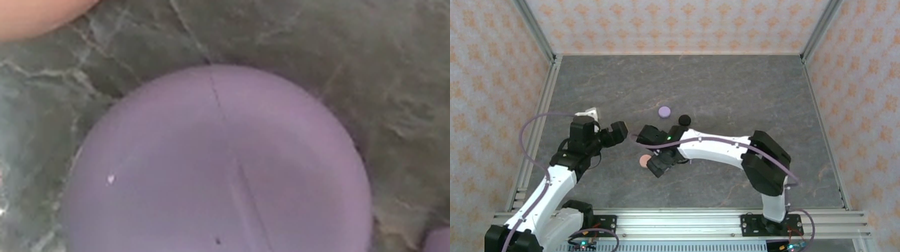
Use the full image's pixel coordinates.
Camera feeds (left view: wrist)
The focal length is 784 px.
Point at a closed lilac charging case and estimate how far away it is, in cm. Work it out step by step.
Pixel: (217, 210)
Edges: (62, 216), (371, 216)
Apparent size = 371 - 62 = 309 px
Real size ≈ 4.9 cm
Distance from the camera = focal length · real size / apparent size = 784 · 4.9 / 309 = 12.4 cm
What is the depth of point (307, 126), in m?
0.12
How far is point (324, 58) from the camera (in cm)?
13.6
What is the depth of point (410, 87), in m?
0.14
